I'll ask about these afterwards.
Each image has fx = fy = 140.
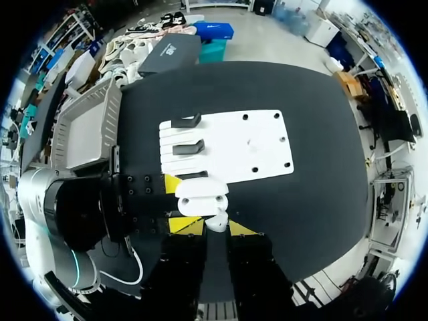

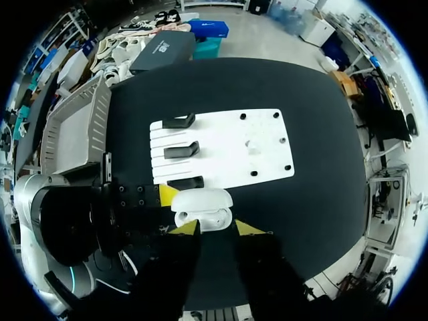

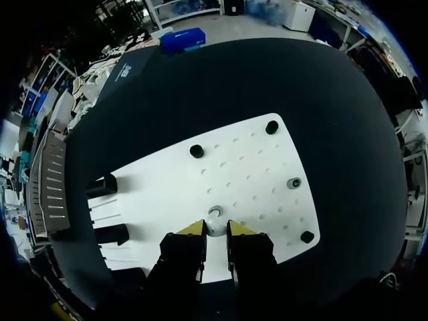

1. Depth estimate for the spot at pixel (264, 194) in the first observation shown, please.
The z-distance from the camera to the spot at pixel (264, 194) in the first observation shown is 30.0 cm.
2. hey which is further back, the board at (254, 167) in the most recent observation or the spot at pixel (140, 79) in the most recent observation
Of the pair the board at (254, 167) in the most recent observation and the spot at pixel (140, 79) in the most recent observation, the one farther out is the spot at pixel (140, 79) in the most recent observation.
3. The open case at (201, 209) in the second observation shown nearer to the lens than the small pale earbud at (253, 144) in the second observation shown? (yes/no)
yes
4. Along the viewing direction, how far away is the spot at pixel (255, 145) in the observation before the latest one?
The camera is separated from the spot at pixel (255, 145) in the observation before the latest one by 28.1 cm.
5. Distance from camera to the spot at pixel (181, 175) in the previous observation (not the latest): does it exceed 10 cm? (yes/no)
yes
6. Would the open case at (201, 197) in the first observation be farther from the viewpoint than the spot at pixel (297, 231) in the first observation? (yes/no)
no
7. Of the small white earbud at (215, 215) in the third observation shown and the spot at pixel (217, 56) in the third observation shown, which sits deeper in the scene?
When the small white earbud at (215, 215) in the third observation shown and the spot at pixel (217, 56) in the third observation shown are compared by camera distance, the farther is the spot at pixel (217, 56) in the third observation shown.
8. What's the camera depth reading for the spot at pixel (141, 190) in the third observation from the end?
Measured from the camera, the spot at pixel (141, 190) in the third observation from the end is 13.2 cm away.
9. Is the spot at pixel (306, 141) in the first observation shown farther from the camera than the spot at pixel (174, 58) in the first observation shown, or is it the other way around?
Of the spot at pixel (306, 141) in the first observation shown and the spot at pixel (174, 58) in the first observation shown, the more distant from the viewpoint is the spot at pixel (174, 58) in the first observation shown.
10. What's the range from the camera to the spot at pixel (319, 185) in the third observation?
The range from the camera to the spot at pixel (319, 185) in the third observation is 12.9 cm.
